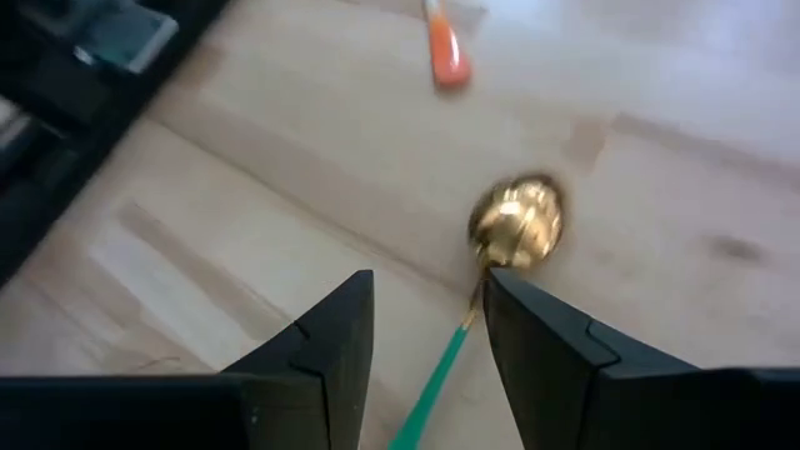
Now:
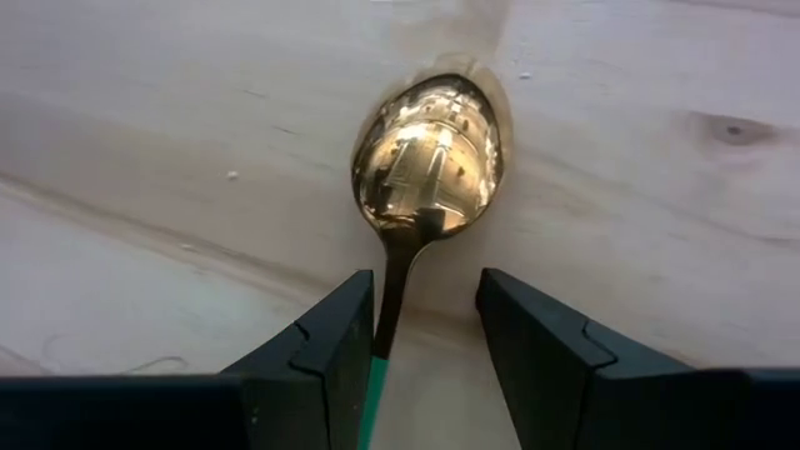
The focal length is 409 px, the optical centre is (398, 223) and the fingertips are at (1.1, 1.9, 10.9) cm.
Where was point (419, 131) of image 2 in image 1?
[515, 206]
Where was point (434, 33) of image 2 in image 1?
[553, 149]
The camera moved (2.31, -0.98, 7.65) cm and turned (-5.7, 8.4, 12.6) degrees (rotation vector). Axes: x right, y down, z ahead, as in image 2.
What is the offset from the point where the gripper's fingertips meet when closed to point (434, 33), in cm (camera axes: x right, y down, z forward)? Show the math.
Match in image 1: (553, 149)
Lens distortion: small
Corrected for the turn = (553, 149) rotated by (5.7, -8.4, -12.6) degrees = (467, 85)
Disparity in y = 85 − 33 = 52 px
Pixels from centre = 85 − 223 = -138 px
Depth = (focal length × move down − pixels from centre × move ahead) / disparity = (409 × (-0.98) − (-138) × 7.65) / 52 = (-400.82 − (-1055.7)) / 52 = 654.88 / 52 = 12.6 cm
Right of the camera = (x − centre x) × depth / focal length = (434 − 398) × 12.6 / 409 = 1.1 cm
Down from the camera = (y − centre y) × depth / focal length = (33 − 223) × 12.6 / 409 = -5.9 cm
Offset = (right, down, depth) − fingertips = (1.1, -5.9, 12.6) − (1.1, 1.9, 10.9) = (0.0, -7.8, 1.7) cm
Between the fingers? no
